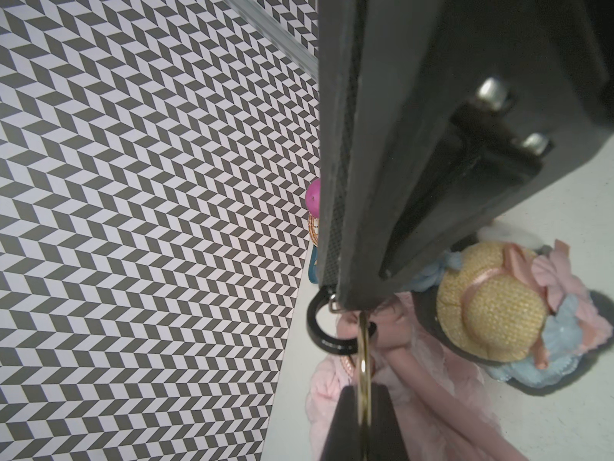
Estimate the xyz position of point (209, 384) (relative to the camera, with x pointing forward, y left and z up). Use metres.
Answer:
(0.574, 0.205, -0.311)

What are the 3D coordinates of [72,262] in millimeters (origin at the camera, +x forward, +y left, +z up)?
(467, 374, -49)

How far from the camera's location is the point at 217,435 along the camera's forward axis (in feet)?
1.897

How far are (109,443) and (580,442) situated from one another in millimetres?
673

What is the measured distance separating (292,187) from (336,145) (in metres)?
0.623

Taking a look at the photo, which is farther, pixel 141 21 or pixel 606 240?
pixel 141 21

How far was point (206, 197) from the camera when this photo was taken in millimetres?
573

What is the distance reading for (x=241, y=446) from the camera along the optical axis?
1.982 ft

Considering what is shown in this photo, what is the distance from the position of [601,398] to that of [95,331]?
67.1cm

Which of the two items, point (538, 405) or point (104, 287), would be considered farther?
point (104, 287)

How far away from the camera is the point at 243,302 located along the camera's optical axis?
2.018 ft

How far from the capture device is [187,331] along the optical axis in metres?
0.554

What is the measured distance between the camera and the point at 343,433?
0.063m

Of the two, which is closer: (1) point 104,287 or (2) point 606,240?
(2) point 606,240

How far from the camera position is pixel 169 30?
21.27 inches

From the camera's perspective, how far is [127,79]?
505 millimetres

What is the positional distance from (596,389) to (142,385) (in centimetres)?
65.4
